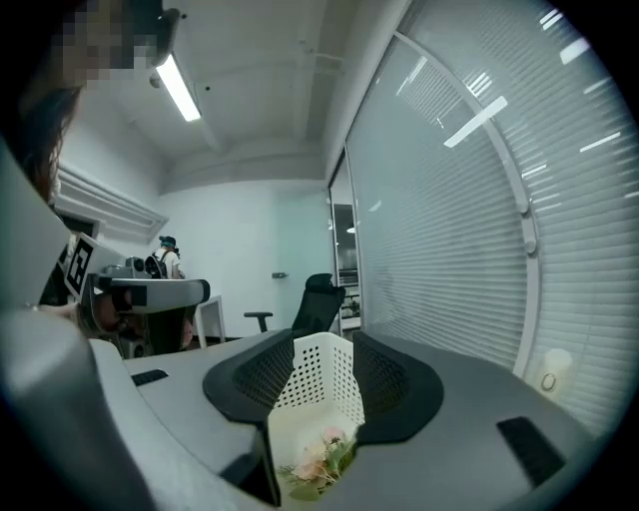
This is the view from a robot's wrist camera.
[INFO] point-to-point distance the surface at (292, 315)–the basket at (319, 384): 1.8 meters
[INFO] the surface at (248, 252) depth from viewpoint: 2.0 meters
